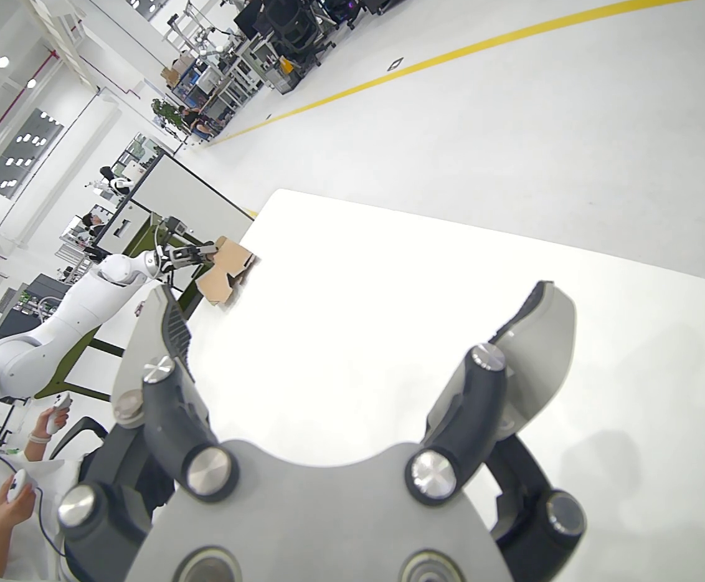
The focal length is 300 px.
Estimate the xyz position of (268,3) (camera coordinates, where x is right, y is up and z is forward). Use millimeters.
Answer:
(-879, 3017, 2670)

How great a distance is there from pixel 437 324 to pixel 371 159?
169.7 centimetres

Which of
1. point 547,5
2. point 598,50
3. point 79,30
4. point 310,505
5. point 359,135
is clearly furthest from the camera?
point 79,30

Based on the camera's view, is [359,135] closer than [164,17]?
Yes

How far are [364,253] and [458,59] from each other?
1.916 metres

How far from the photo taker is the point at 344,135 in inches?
85.33

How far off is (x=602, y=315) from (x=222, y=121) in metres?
6.032

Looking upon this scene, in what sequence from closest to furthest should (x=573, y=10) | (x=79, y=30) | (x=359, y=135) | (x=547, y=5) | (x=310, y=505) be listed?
(x=310, y=505), (x=573, y=10), (x=547, y=5), (x=359, y=135), (x=79, y=30)

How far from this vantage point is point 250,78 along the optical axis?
173.85 inches

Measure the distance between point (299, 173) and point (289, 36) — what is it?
1.929m

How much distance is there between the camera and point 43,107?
4.369m

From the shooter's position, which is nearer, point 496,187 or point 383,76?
point 496,187

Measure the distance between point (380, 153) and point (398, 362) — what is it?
66.80 inches

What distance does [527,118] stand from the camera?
1.156 metres

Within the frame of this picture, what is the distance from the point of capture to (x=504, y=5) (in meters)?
1.611

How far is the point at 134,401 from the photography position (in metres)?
0.073

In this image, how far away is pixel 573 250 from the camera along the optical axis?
26.5cm

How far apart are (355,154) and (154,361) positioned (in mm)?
2087

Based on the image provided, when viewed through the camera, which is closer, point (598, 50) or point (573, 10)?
point (598, 50)

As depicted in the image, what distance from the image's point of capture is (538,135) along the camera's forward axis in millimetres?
1089

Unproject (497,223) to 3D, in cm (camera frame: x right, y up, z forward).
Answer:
(51.9, 24.8, 105.7)

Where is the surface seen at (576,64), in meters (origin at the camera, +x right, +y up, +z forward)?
(0.933, 0.930, 1.101)

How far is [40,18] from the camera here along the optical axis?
3497mm
